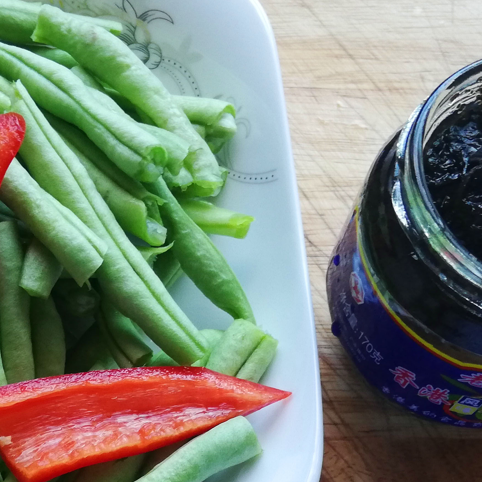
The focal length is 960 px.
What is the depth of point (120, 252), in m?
0.225
